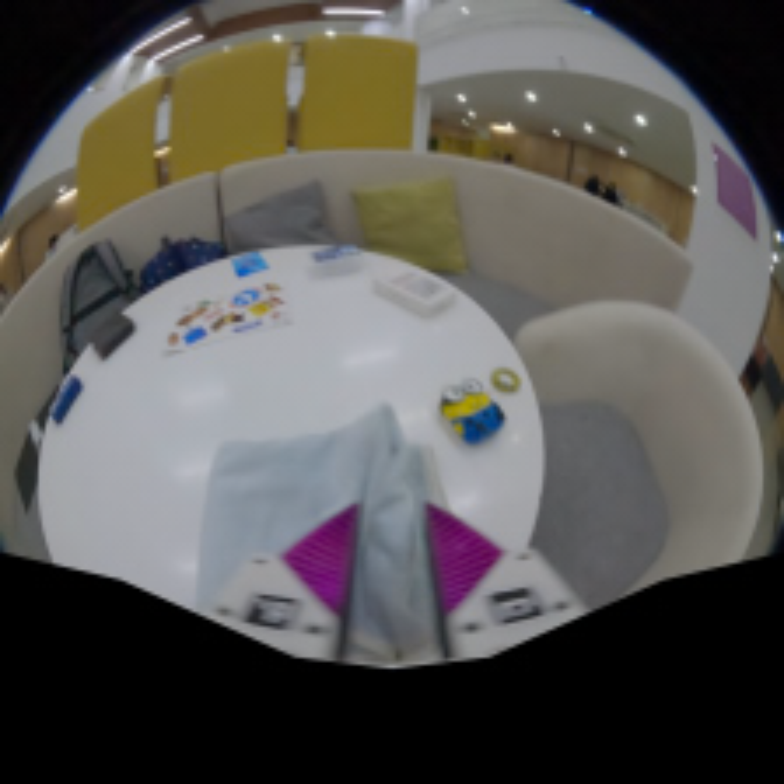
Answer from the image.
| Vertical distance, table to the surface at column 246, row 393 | 0.0 in |
